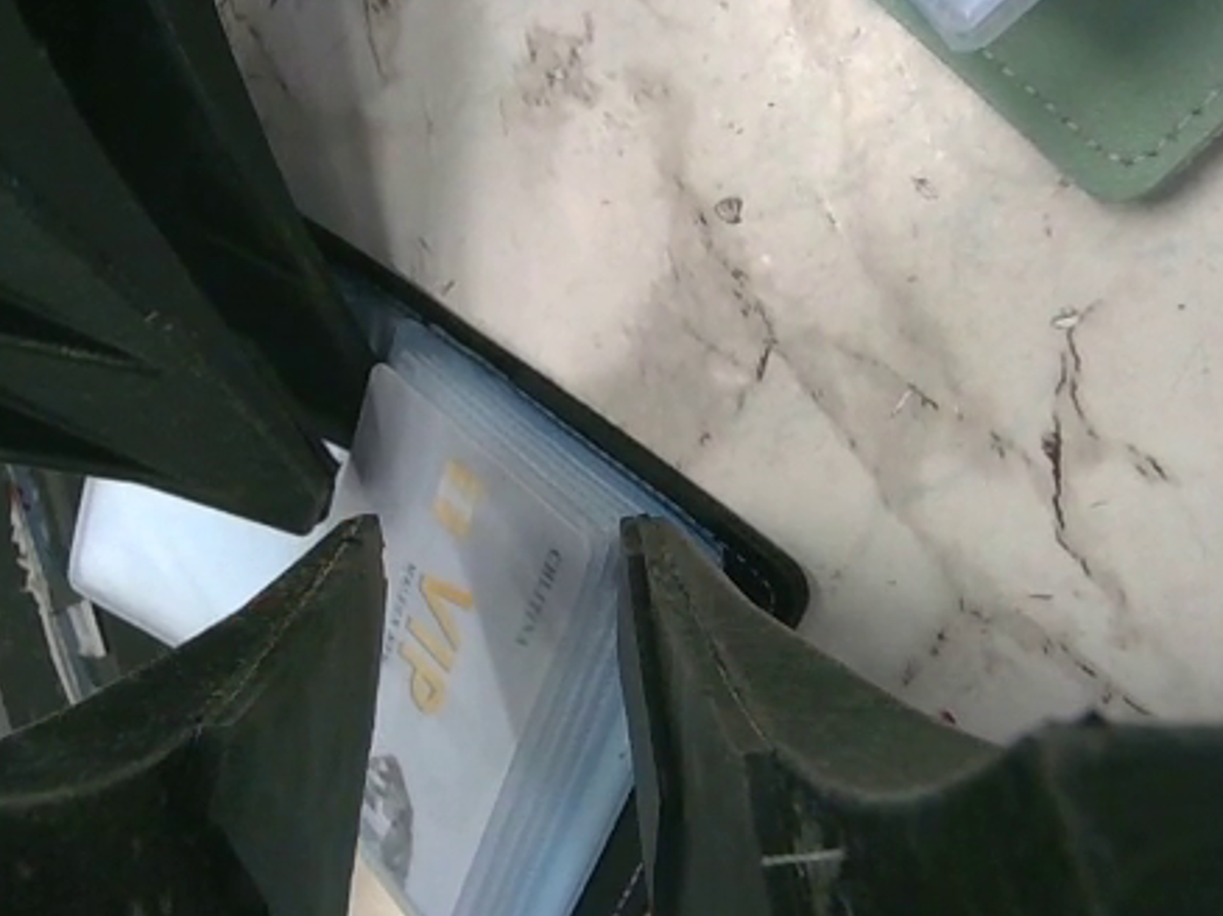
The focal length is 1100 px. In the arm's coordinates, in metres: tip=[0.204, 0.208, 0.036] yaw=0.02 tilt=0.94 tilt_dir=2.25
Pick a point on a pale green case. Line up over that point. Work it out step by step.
Pale green case: pixel (1182, 20)
Spot straight below the gripper: (561, 522)
Error right in the image: about 0.074 m
Error up in the image: about 0.062 m
Image right, in the arm's axes = (cos(yaw), sin(yaw)) = (cos(0.02), sin(0.02)) = (1.000, 0.020)
Image up, in the arm's axes = (-sin(yaw), cos(yaw)) = (-0.020, 1.000)
Move = error right * image right + error up * image up = 0.074 * (1.000, 0.020) + 0.062 * (-0.020, 1.000) = (0.073, 0.063) m
Target = tip + move = (0.204, 0.208) + (0.073, 0.063) = (0.277, 0.271) m
Distance to move = sqrt(0.073^2 + 0.063^2) = 0.096 m
Lined up to begin with (within 0.02 m)? 0.096 >= 0.02, so no
